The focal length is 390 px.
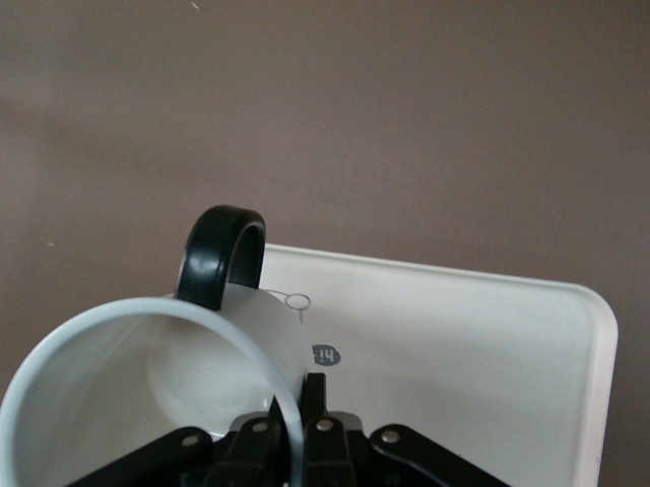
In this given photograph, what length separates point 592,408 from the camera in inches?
10.92

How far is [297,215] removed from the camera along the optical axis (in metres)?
0.303

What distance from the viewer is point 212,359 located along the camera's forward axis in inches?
7.34

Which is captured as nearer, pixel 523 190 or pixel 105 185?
pixel 523 190

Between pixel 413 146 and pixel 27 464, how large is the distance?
0.901ft

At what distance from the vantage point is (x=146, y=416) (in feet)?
0.563

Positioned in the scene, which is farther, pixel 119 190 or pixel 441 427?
pixel 119 190

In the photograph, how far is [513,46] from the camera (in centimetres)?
28.7

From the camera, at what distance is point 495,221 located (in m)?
0.288

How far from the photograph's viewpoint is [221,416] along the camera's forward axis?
18.8 cm

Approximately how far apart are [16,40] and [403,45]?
0.319m

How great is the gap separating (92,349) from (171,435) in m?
0.049

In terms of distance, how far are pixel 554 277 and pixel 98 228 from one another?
0.355 m

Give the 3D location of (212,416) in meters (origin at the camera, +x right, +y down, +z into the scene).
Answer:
(-0.055, 0.080, 0.186)

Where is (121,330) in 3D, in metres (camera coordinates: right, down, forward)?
(-0.078, 0.031, 0.148)

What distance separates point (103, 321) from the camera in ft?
0.386

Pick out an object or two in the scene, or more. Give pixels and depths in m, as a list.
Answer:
- cup [152, 386]: 0.174 m
- tray [488, 355]: 0.286 m
